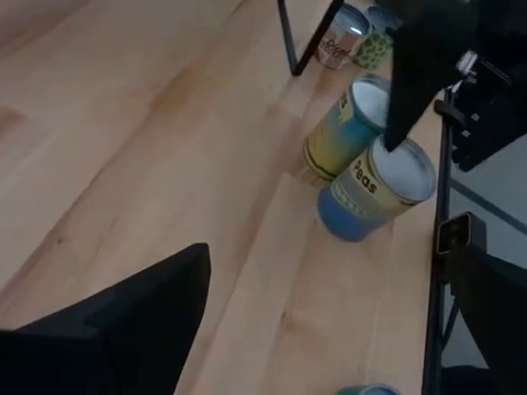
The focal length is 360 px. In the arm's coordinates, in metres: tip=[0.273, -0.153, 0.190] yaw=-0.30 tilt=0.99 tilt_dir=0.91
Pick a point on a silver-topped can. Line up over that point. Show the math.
Silver-topped can: at (348, 32)
Where the gripper would land: (189, 352)
Offset right in the picture ≈ 0.115 m
Offset up in the picture ≈ 0.363 m
Picture right, in the arm's axes = (cos(yaw), sin(yaw)) = (cos(-0.30), sin(-0.30)) = (0.955, -0.296)
Picture up, in the arm's axes = (-sin(yaw), cos(yaw)) = (0.296, 0.955)
Move = offset right × picture right + offset up × picture up = 0.115 × (0.955, -0.296) + 0.363 × (0.296, 0.955) = (0.217, 0.313) m
New position = tip + move = (0.273, -0.153) + (0.217, 0.313) = (0.490, 0.160) m
Distance to move = √(0.217² + 0.313²) = 0.381 m
Lined up to begin with (within 0.02 m)? 0.381 ≥ 0.02, so no
